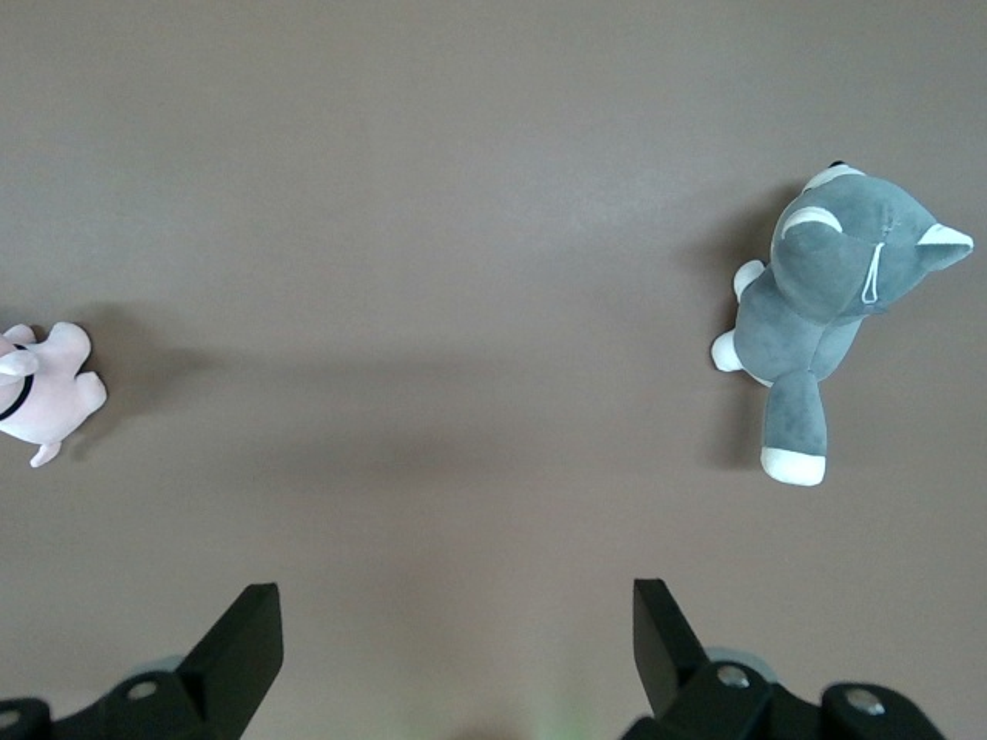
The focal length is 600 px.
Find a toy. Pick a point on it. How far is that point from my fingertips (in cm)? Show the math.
Where the fingertips would meet: at (457, 589), depth ≈ 16.4 cm
Toy: at (47, 400), depth ≈ 56.4 cm
Forward = object depth − fingertip depth = 56.4 − 16.4 = 40.0 cm
Right of the fingertips ≈ -41.9 cm
Down from the fingertips ≈ -3.3 cm
Distance = √(forward² + right² + down²) = √(40.0² + (-41.9)² + (-3.3)²) = 58.0 cm
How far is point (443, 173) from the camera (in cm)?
57.5
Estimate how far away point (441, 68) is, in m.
0.558
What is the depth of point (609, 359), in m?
0.604
